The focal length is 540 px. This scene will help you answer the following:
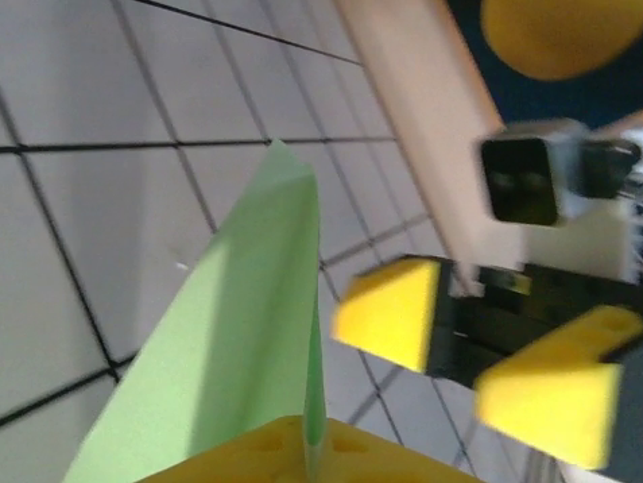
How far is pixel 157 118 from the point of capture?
0.301 m

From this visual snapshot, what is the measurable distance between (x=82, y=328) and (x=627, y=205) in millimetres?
230

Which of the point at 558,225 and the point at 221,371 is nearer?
the point at 221,371

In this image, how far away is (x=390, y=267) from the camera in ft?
0.894

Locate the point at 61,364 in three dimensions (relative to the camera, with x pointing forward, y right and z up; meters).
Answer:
(0.198, -0.100, -0.047)

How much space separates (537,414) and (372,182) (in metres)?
0.393

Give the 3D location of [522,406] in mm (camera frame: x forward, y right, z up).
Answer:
(165, 61, -51)

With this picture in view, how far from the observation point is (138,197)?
26.5cm

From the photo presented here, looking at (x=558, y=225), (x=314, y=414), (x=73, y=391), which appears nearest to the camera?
(x=314, y=414)

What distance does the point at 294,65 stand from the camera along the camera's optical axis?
491 mm

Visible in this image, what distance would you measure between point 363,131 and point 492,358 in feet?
1.189

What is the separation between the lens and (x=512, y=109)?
25.85 inches

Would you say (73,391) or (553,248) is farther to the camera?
(553,248)

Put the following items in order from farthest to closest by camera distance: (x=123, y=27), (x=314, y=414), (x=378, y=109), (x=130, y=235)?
1. (x=378, y=109)
2. (x=123, y=27)
3. (x=130, y=235)
4. (x=314, y=414)

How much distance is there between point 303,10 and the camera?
566 millimetres

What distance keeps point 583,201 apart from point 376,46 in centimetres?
54.1

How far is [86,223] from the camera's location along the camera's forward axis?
0.233 m

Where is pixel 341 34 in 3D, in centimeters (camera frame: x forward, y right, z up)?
(64.1, 2.4, 24.7)

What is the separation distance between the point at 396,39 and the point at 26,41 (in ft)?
1.773

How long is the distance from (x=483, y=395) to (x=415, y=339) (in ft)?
0.315

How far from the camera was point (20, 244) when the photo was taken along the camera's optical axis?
20.3 centimetres

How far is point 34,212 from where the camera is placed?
21.3 cm

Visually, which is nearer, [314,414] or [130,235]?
[314,414]
